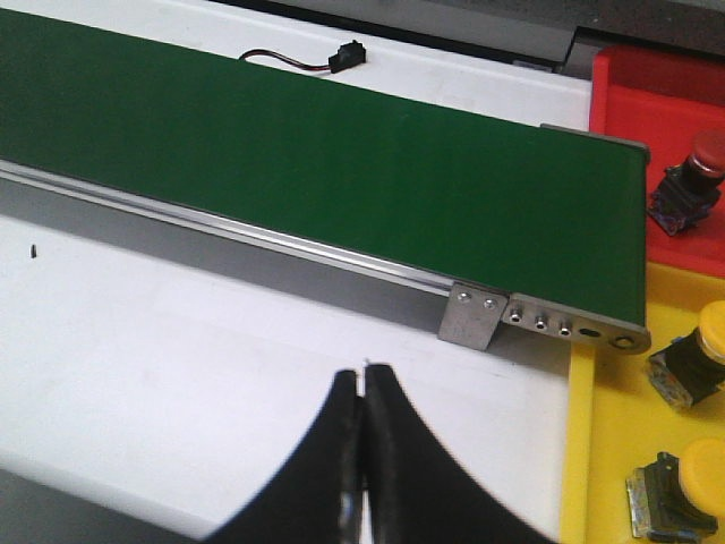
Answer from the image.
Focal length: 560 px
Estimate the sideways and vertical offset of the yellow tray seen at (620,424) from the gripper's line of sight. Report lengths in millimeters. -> Right: 159 mm, then down: 150 mm
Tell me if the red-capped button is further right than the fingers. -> Yes
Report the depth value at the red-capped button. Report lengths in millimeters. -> 392 mm
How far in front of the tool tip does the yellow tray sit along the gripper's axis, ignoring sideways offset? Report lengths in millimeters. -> 197 mm
